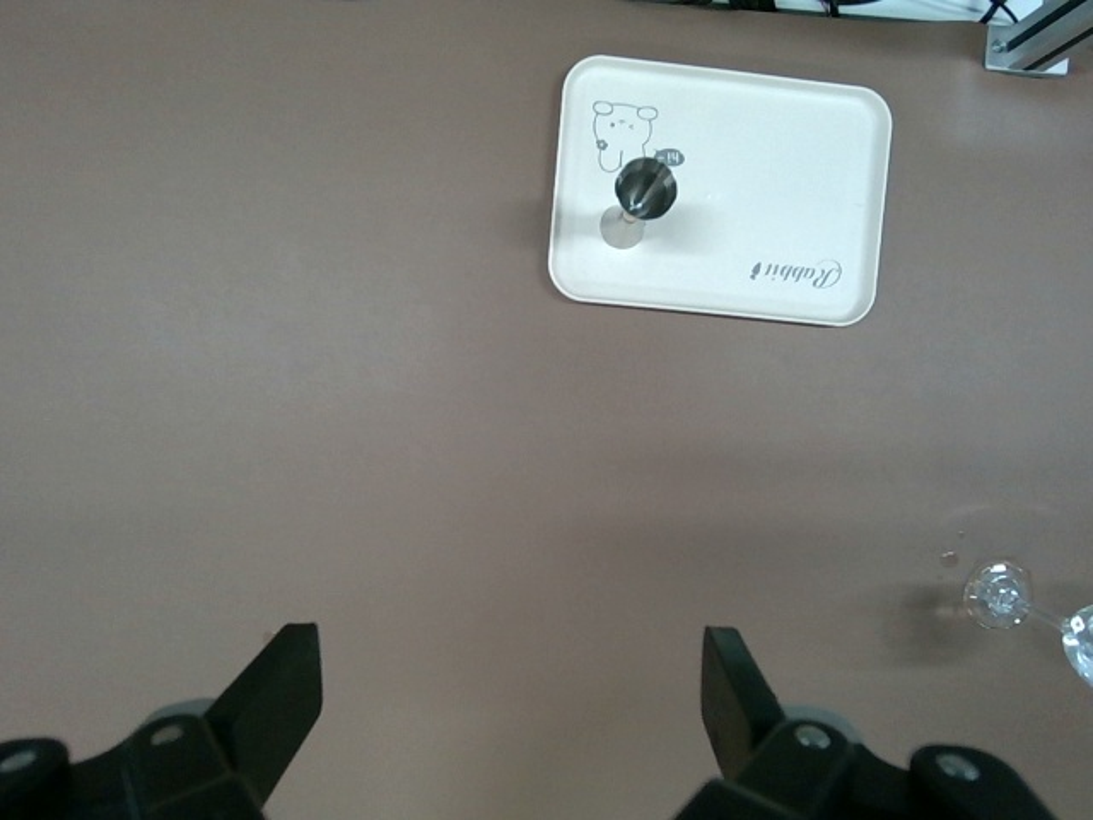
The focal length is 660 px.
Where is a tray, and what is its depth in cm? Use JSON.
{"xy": [769, 234], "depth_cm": 61.6}
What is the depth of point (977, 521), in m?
0.645
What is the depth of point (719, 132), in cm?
60.9
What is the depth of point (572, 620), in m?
0.625
